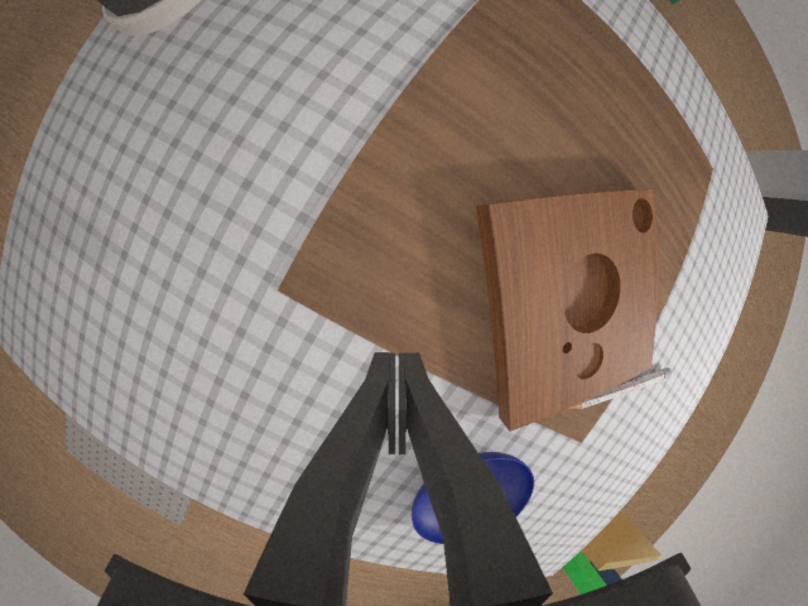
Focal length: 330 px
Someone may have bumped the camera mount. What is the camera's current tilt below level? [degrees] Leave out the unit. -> 73
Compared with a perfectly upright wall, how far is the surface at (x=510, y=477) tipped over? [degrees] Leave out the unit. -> 53
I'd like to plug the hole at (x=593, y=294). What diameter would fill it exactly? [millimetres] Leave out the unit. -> 54
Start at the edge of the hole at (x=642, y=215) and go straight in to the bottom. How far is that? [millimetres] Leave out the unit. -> 10
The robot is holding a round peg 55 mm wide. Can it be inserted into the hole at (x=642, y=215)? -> no
